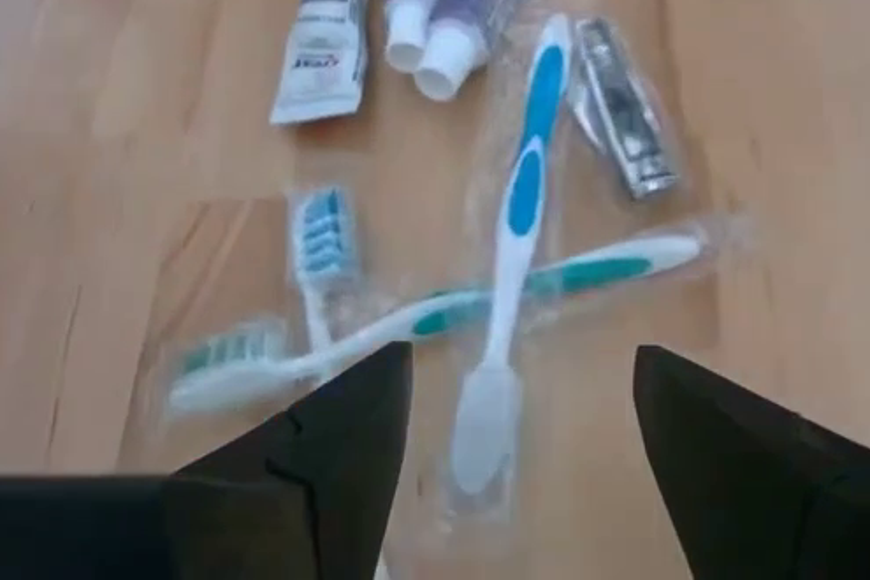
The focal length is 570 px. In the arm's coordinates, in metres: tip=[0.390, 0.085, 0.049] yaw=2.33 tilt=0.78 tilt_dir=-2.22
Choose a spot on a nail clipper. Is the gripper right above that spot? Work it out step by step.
Nail clipper: pixel (624, 122)
Where the gripper would land: (549, 412)
Offset right in the image ≈ 0.029 m
Offset up in the image ≈ 0.090 m
Image right, in the arm's axes = (cos(yaw), sin(yaw)) = (cos(2.33), sin(2.33)) = (-0.688, 0.725)
Image up, in the arm's axes = (-sin(yaw), cos(yaw)) = (-0.725, -0.688)
Move = offset right × image right + offset up × image up = 0.029 × (-0.688, 0.725) + 0.090 × (-0.725, -0.688) = (-0.085, -0.041) m
New position = tip + move = (0.390, 0.085) + (-0.085, -0.041) = (0.305, 0.044) m
Length of the move = √((-0.085)² + (-0.041)²) = 0.094 m
Lined up (within 0.02 m)? 0.094 ≥ 0.02, so no
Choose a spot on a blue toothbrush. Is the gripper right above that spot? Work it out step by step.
Blue toothbrush: pixel (519, 195)
Where the gripper would land: (549, 412)
Offset right in the image ≈ -0.006 m
Offset up in the image ≈ 0.062 m
Image right, in the arm's axes = (cos(yaw), sin(yaw)) = (cos(2.33), sin(2.33)) = (-0.688, 0.725)
Image up, in the arm's axes = (-sin(yaw), cos(yaw)) = (-0.725, -0.688)
Move = offset right × image right + offset up × image up = -0.006 × (-0.688, 0.725) + 0.062 × (-0.725, -0.688) = (-0.041, -0.047) m
New position = tip + move = (0.390, 0.085) + (-0.041, -0.047) = (0.349, 0.038) m
Length of the move = √((-0.041)² + (-0.047)²) = 0.062 m
Lined up (within 0.02 m)? 0.062 ≥ 0.02, so no
